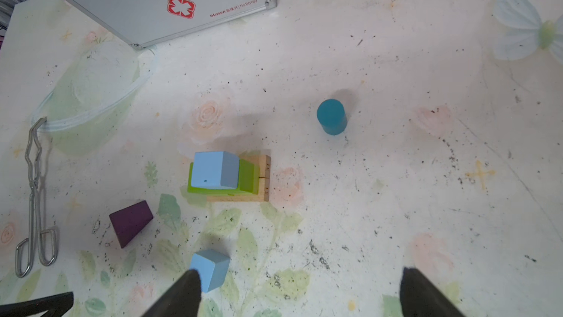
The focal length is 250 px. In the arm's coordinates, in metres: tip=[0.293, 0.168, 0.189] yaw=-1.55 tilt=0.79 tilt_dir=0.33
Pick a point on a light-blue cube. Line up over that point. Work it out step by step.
Light-blue cube: at (209, 263)
Where the gripper would land: (348, 240)
Error right in the image ≈ -0.141 m
Error up in the image ≈ -0.022 m
Image right, in the arm's axes = (cos(yaw), sin(yaw)) = (cos(-1.55), sin(-1.55)) = (0.021, -1.000)
Image up, in the arm's axes = (-sin(yaw), cos(yaw)) = (1.000, 0.021)
Move = error right · image right + error up · image up = -0.141 · (0.021, -1.000) + (-0.022) · (1.000, 0.021) = (-0.025, 0.141) m
New position = tip + move = (0.293, 0.168) + (-0.025, 0.141) = (0.268, 0.309) m
Distance to move = √((-0.025)² + 0.141²) = 0.143 m
Lined up before moving (within 0.02 m)? 0.143 ≥ 0.02, so no
